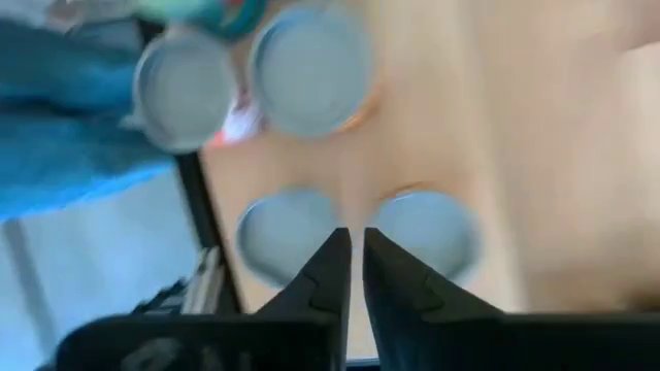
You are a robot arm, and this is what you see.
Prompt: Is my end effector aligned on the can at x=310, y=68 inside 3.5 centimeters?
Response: nope

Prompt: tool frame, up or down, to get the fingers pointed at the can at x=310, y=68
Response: up

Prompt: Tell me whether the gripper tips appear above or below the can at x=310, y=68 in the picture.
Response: below

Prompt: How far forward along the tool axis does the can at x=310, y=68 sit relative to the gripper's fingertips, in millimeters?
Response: 83 millimeters

